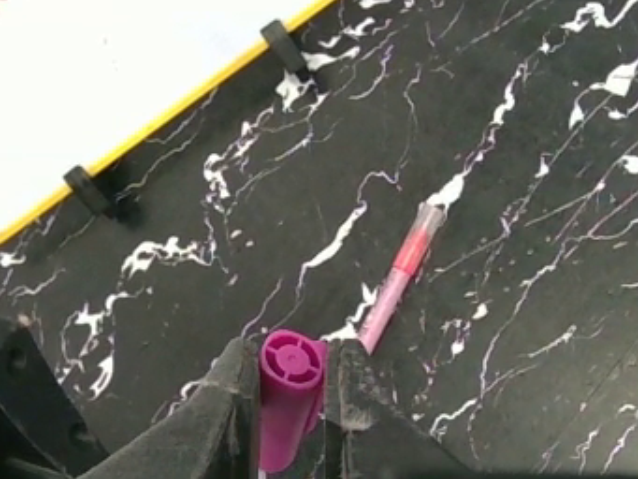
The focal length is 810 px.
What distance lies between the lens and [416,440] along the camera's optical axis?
0.303ft

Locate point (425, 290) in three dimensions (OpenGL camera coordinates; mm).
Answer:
(58, -28, -435)

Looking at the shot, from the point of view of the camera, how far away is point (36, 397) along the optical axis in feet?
0.760

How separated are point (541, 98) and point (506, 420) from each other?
17.4 cm

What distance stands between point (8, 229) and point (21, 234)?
25mm

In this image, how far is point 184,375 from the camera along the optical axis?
18.67 inches

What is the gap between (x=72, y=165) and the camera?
0.507 meters

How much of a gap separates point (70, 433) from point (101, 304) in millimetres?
275

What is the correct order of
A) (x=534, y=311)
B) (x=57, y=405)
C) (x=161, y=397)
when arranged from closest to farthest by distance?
(x=57, y=405) < (x=534, y=311) < (x=161, y=397)

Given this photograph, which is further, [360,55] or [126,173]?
[126,173]

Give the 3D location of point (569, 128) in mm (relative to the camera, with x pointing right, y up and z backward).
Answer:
(134, 59, -431)

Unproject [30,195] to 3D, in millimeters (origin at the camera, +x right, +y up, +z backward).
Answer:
(-180, 27, -513)

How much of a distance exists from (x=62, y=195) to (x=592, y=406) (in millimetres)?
338

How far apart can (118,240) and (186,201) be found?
0.052 m

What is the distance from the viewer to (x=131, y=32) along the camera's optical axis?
1.549 ft

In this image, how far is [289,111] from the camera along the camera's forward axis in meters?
0.497

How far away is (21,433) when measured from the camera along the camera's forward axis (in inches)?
8.91

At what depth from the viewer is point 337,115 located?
1.590 ft

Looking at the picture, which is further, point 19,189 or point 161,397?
point 19,189

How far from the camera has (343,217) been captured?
0.465m

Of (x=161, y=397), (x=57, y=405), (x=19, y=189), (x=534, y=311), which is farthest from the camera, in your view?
(x=19, y=189)

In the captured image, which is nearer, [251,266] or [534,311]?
[534,311]

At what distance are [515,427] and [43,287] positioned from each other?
31.1 cm
